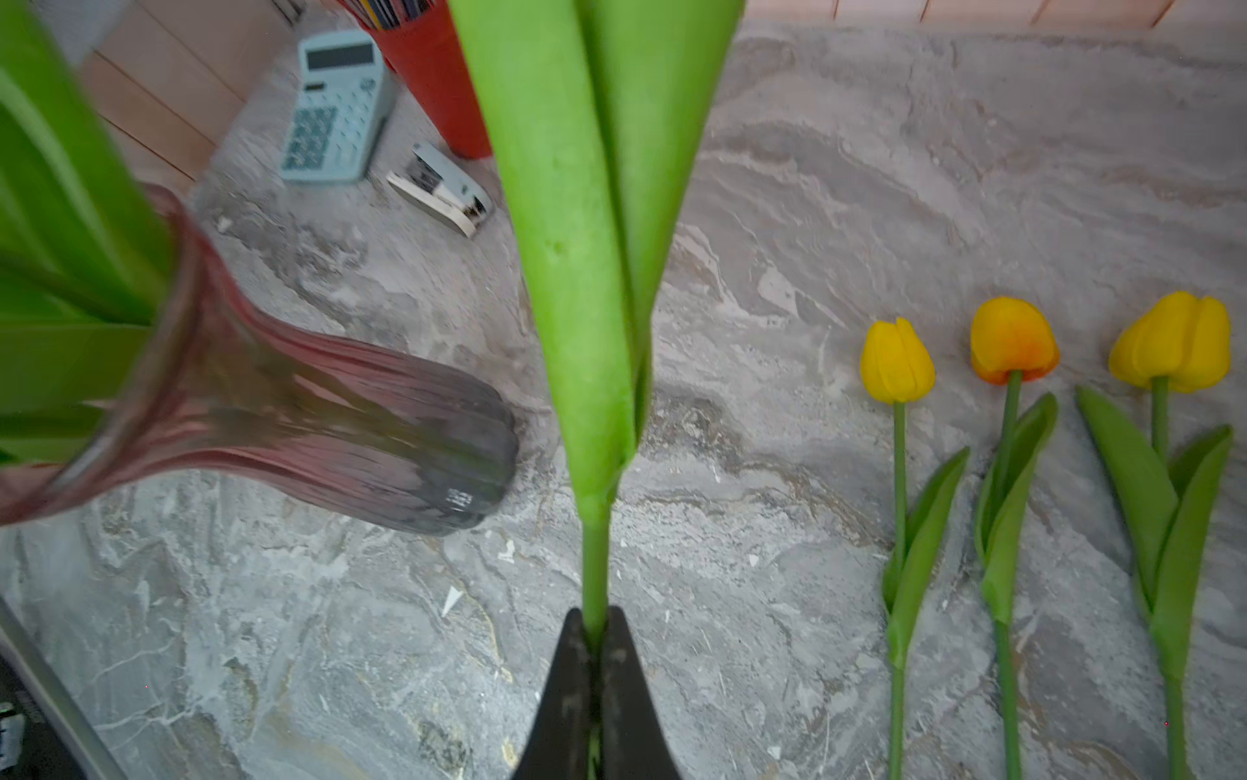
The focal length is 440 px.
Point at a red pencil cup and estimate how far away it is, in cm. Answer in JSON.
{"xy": [422, 50], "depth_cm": 31.9}
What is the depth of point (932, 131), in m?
0.297
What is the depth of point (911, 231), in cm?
28.2
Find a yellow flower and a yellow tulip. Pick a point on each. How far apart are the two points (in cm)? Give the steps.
Yellow flower: at (898, 369), depth ≈ 23.4 cm
Yellow tulip: at (1010, 334), depth ≈ 22.5 cm
Gap in the image plane ≈ 5.5 cm
Depth gap = 23.4 − 22.5 = 0.9 cm
Straight-line distance = √(gap in the image plane² + depth gap²) = √(5.5² + 0.9²) = 5.6 cm
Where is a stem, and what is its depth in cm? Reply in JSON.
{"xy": [1007, 673], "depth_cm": 20.5}
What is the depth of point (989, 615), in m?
0.217
